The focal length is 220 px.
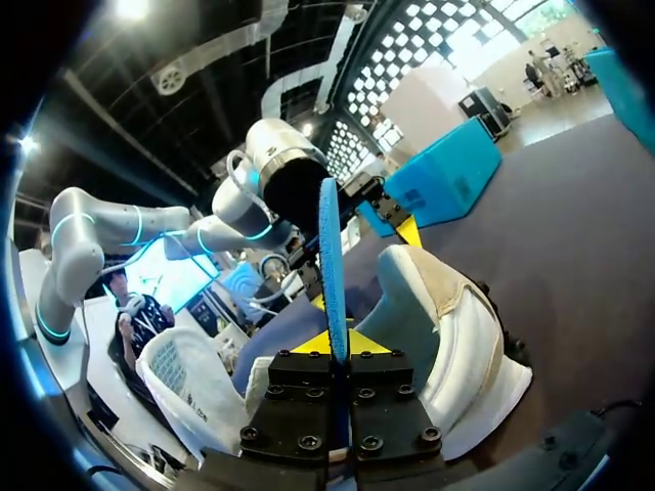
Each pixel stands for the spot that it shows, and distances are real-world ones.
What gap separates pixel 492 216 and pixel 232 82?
229.51 inches

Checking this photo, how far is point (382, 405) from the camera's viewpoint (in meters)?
0.061

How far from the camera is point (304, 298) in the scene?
0.741 m

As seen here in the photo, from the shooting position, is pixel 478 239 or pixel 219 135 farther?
pixel 219 135

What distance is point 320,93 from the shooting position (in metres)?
5.494

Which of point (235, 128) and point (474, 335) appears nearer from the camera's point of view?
point (474, 335)

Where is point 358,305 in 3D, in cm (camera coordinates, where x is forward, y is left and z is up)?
(39.0, -3.1, -9.9)

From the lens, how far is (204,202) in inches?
226.77

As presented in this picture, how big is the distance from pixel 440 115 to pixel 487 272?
596.1cm

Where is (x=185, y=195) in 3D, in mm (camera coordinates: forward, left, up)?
(5176, 4787, 1709)

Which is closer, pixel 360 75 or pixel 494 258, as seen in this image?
pixel 494 258

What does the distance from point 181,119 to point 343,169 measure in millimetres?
5541

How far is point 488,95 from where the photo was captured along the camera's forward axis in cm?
342.2

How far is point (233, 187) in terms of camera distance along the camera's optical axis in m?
0.308

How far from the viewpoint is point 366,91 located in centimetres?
535.6

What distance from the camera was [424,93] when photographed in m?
4.230

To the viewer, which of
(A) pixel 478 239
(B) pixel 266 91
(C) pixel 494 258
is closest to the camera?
(C) pixel 494 258

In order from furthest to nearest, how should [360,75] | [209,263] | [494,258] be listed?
[360,75], [209,263], [494,258]

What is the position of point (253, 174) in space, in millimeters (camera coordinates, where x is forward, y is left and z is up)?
(300, 138, 120)

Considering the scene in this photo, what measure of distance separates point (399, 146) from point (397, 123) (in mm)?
751

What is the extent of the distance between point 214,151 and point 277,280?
4962 millimetres

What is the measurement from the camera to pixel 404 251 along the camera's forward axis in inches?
3.86

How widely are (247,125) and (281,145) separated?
6.509 metres
